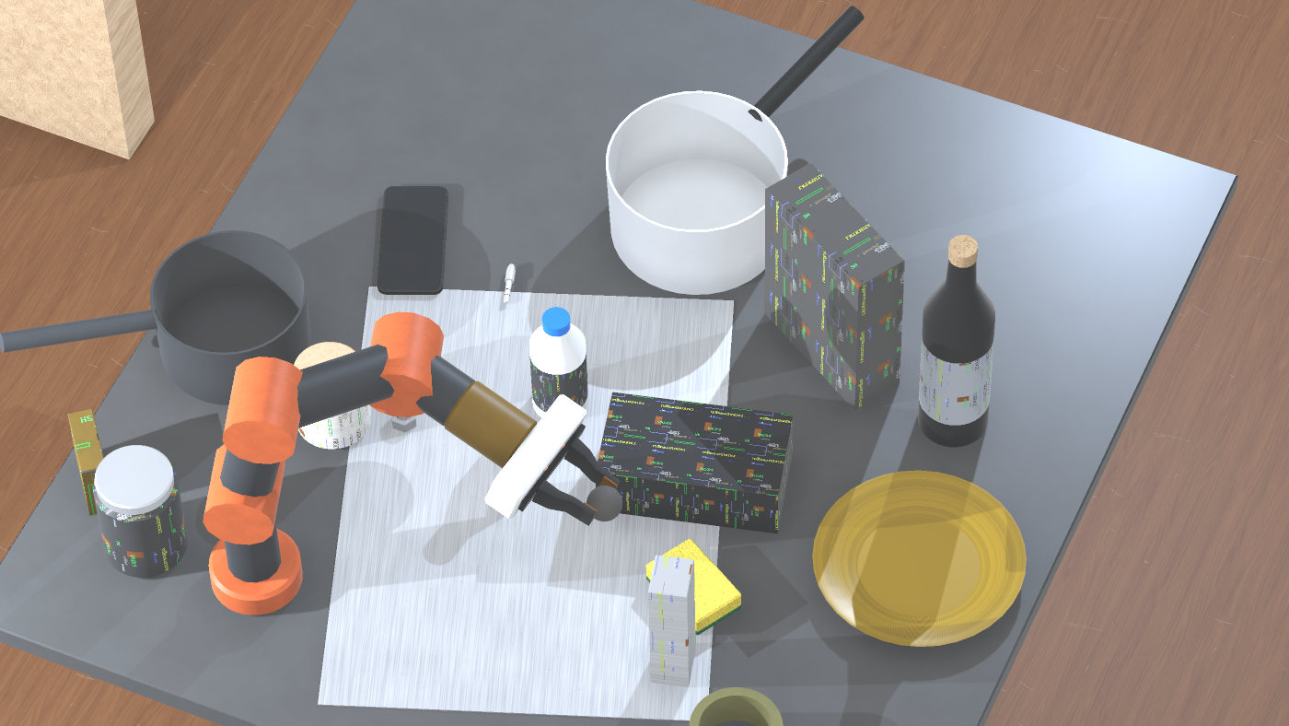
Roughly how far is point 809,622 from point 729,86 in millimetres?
739

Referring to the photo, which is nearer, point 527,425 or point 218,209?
point 527,425

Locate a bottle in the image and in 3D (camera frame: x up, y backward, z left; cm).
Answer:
(558, 361), at (0.1, -500.0, 9.2)

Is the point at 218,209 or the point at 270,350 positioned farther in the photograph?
the point at 218,209

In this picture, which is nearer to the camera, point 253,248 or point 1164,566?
point 253,248

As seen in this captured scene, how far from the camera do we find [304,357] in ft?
16.482

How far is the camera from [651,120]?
17.148 feet

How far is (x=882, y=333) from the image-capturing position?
5010 millimetres

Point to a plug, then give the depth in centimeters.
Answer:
(508, 282), 519.1 centimeters

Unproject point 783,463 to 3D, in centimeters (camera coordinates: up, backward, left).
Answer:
(-10.6, -496.1, -14.7)

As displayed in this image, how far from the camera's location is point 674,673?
4.861 m

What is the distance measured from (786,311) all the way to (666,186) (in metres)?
0.252

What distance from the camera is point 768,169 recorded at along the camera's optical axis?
206.59 inches

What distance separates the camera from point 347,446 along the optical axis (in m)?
5.073

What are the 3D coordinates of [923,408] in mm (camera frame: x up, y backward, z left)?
(-49, -5036, -299)

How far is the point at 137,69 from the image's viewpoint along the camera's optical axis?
6.039 meters

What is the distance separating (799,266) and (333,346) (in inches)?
19.91

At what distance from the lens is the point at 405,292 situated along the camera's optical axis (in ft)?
17.022

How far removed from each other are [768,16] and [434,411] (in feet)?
5.203
